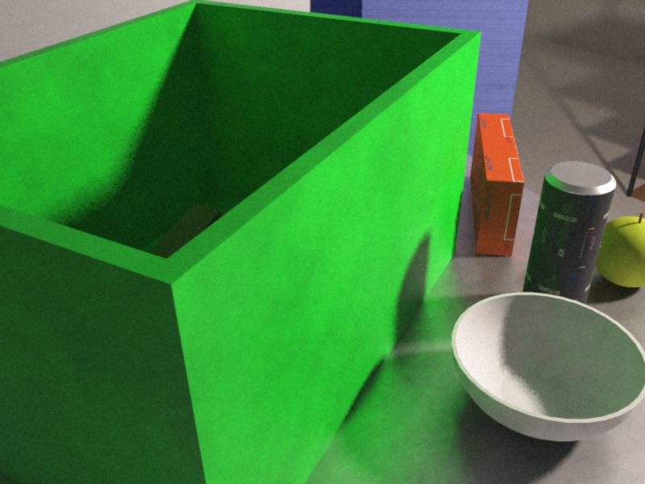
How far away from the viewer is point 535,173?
2422 millimetres

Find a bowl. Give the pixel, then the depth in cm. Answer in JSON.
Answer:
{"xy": [548, 365], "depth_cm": 50.7}

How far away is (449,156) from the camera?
546 millimetres

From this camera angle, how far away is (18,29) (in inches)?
38.06

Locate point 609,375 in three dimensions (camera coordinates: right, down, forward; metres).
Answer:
(0.213, 0.099, 0.477)

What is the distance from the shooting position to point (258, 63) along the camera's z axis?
64.4 cm

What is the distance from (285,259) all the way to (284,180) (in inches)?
1.56

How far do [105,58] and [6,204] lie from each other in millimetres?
152

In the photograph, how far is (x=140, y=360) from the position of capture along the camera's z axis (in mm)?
279

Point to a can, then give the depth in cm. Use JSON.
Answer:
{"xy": [568, 230], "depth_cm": 50.3}

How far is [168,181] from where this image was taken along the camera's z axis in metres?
0.68

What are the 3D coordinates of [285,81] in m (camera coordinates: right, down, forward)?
(-0.037, -0.159, 0.640)

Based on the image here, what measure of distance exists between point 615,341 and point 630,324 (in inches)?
3.50

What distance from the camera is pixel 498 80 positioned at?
1.65 m

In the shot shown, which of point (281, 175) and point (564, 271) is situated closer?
point (281, 175)

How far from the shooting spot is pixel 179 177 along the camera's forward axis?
689 mm

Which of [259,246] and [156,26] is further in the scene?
[156,26]

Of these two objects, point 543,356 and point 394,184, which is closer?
point 394,184

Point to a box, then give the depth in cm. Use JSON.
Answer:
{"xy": [495, 185], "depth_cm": 60.7}

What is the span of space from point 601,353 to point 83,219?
1.479 feet
